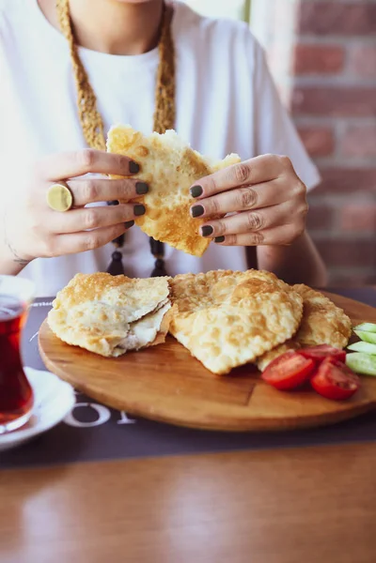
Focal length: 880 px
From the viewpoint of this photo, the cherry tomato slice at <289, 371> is 0.645 m away.
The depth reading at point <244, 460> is 0.602 m.
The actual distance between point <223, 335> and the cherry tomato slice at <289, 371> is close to 0.064 m.
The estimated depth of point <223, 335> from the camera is 0.681 m.
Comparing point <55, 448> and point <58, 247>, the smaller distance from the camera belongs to point <55, 448>.
